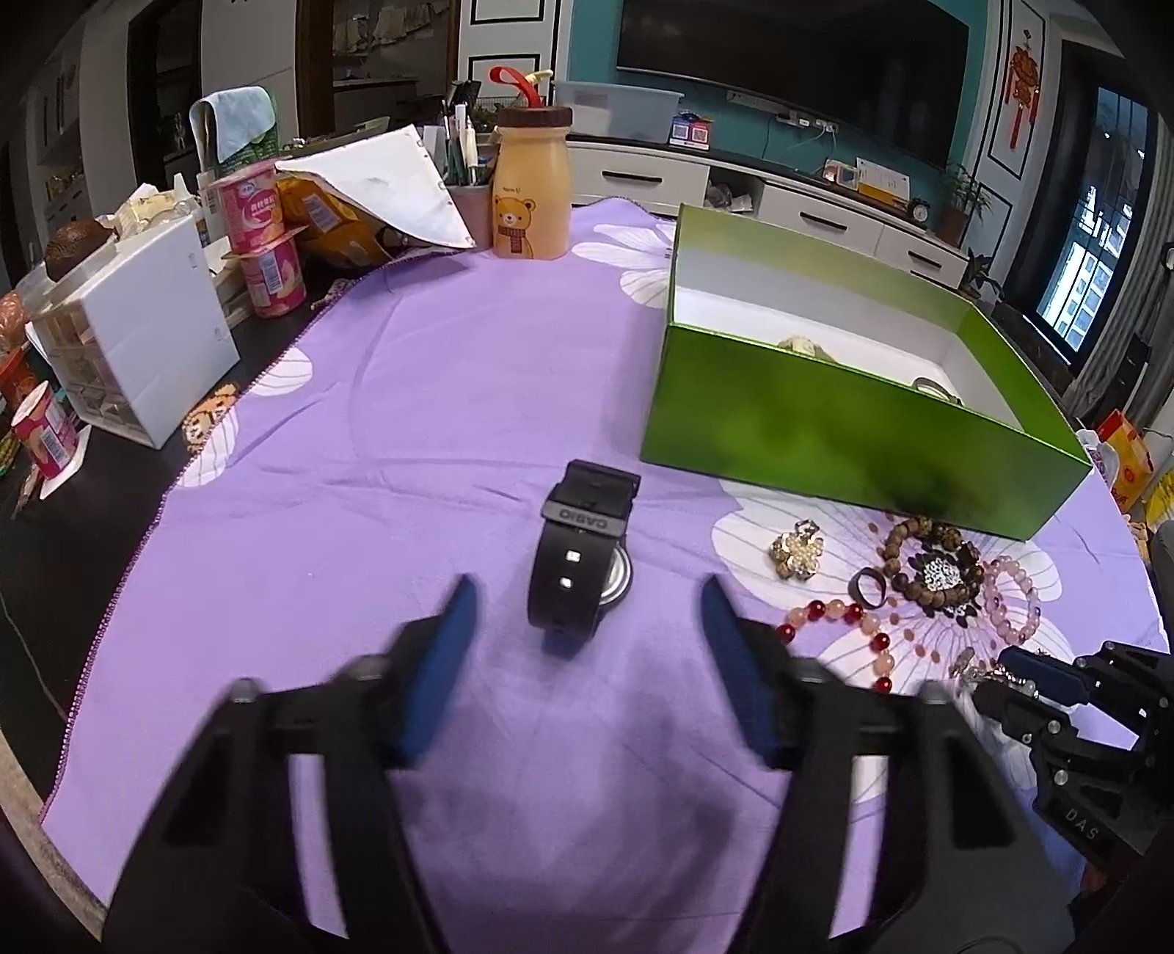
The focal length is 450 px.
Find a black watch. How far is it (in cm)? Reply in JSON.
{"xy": [580, 574], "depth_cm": 10.5}
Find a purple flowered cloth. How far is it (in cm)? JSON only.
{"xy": [588, 803], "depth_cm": 11.0}
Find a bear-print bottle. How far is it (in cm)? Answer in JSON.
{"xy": [532, 180], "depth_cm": 31.1}
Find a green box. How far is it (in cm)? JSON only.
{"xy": [739, 409], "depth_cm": 17.3}
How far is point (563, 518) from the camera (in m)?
0.11
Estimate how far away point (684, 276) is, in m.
0.33
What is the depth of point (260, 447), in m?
0.19
